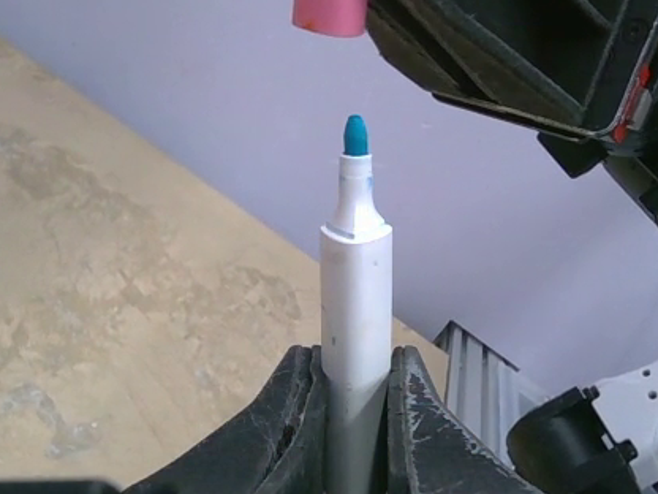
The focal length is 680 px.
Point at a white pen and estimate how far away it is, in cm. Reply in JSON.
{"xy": [356, 231], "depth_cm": 11.4}
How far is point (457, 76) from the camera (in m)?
0.158
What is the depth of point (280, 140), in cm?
70.5
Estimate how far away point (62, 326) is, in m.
0.443
